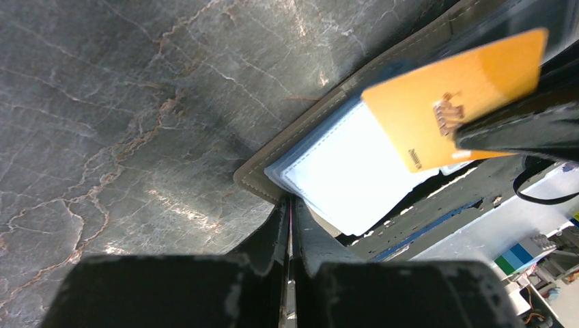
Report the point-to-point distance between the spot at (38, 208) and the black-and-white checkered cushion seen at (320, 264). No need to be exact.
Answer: I can't spot any black-and-white checkered cushion.
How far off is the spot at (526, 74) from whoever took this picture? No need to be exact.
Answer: 10 cm.
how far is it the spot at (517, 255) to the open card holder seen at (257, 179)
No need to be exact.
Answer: 58 cm.
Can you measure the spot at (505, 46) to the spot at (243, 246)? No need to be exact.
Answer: 10 cm.
